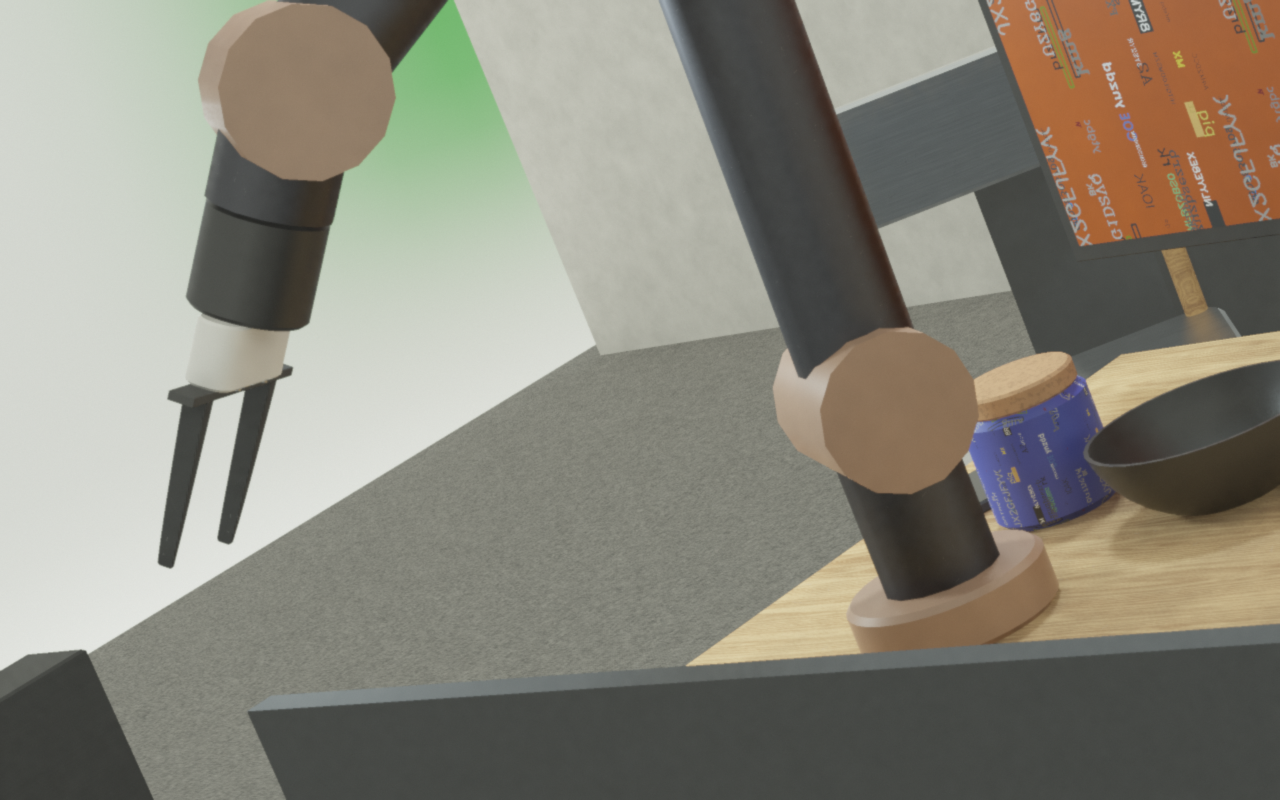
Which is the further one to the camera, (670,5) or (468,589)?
(468,589)

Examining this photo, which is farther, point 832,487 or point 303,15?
point 832,487

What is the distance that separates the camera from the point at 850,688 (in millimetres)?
1736

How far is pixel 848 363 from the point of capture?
6.851ft

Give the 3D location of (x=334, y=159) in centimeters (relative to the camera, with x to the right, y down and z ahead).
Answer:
(-16.8, -13.2, 196.1)

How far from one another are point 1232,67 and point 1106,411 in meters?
0.289

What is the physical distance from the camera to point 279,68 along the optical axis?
76.67 inches

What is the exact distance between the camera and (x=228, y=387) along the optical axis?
2007 millimetres

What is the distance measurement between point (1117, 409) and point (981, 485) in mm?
141

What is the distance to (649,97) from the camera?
7.418m

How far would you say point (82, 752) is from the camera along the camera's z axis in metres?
4.837

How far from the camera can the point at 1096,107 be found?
245.6cm

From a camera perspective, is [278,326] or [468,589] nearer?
[278,326]

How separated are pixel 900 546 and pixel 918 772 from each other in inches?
16.45

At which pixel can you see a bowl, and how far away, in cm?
[1190,428], 228.1 cm

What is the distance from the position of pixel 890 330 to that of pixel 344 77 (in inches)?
14.46

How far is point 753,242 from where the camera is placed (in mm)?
2115

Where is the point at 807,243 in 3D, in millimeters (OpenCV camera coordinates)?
(98, -92, 2092)
